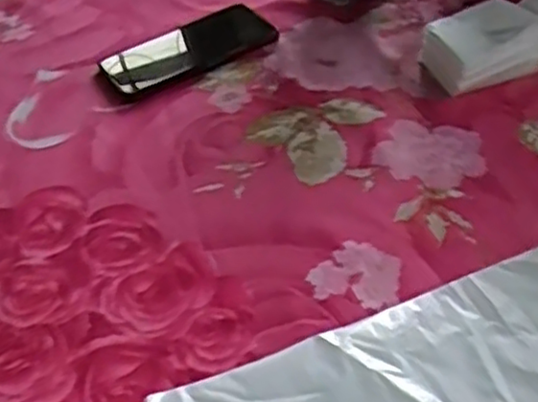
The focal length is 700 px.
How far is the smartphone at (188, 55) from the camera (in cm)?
67.3
